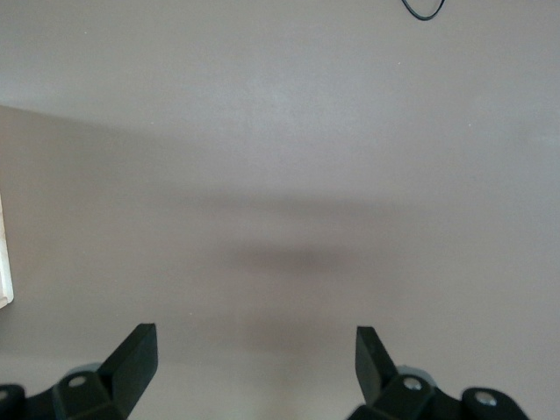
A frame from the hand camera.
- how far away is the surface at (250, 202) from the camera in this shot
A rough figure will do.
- 57cm
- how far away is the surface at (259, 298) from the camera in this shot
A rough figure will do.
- 60cm
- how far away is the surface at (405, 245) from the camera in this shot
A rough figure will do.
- 58cm
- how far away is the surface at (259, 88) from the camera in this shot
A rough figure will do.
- 54cm
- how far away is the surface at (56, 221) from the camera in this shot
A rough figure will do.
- 58cm
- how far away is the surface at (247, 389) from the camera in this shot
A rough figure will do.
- 63cm
